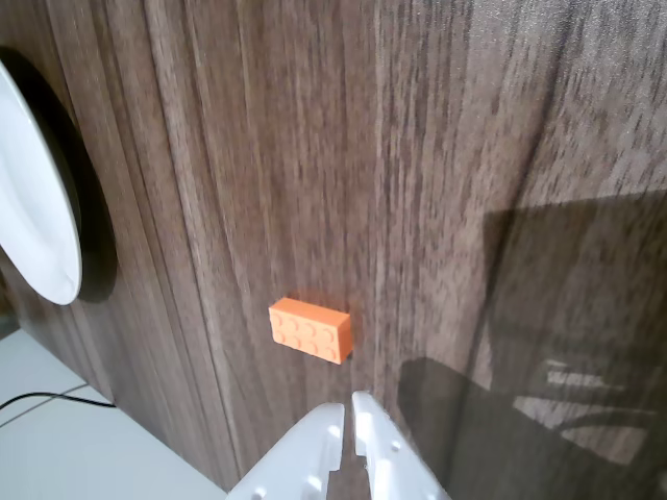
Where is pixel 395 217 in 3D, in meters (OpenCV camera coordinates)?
(0.030, -0.018, 0.117)

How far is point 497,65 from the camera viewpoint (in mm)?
87

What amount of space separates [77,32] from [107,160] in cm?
6.4

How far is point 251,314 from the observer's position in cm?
18.4

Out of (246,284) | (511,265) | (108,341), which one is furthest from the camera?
(108,341)

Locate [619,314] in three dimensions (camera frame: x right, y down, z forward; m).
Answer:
(0.079, 0.010, 0.091)

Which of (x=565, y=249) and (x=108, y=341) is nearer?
(x=565, y=249)

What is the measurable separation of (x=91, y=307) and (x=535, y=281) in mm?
342

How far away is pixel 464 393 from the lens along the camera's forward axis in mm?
126

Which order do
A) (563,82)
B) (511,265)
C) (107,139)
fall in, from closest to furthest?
(563,82) → (511,265) → (107,139)

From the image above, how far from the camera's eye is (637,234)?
83 millimetres

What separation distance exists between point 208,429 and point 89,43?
0.251 meters

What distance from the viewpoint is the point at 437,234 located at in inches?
4.37

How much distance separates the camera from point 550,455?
0.115 m

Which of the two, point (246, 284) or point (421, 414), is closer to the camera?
point (421, 414)

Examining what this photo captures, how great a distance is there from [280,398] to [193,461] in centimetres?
17.3

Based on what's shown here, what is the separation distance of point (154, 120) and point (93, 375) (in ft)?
1.112

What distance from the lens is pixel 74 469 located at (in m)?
0.384

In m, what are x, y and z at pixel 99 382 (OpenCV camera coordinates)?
(-0.224, 0.120, 0.398)

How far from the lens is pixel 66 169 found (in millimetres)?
236

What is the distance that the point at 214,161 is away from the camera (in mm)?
159

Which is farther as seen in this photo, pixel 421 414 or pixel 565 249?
pixel 421 414

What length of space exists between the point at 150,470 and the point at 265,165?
363 millimetres
